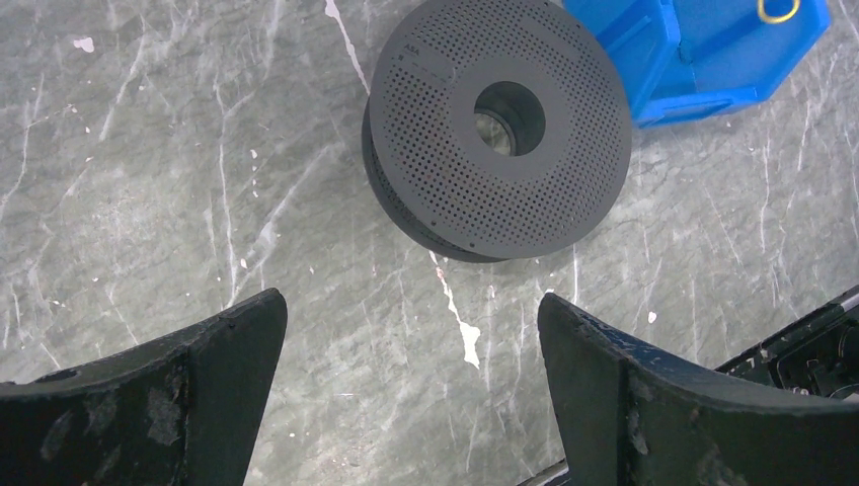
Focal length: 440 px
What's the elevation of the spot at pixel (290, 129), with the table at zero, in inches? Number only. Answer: 0.0
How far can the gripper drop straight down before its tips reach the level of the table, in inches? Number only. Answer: 7.7
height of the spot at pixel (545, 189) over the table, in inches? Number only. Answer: 2.6
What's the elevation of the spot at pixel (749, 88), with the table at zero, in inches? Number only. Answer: 2.2
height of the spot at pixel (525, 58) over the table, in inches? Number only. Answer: 2.6
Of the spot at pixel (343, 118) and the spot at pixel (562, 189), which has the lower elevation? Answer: spot at pixel (343, 118)
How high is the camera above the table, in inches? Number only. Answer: 13.5
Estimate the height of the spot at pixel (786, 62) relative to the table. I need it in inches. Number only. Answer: 3.3
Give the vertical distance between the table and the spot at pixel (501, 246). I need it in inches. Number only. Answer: 2.6
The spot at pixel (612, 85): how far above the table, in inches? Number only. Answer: 2.6
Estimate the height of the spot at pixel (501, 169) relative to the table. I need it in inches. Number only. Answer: 2.6
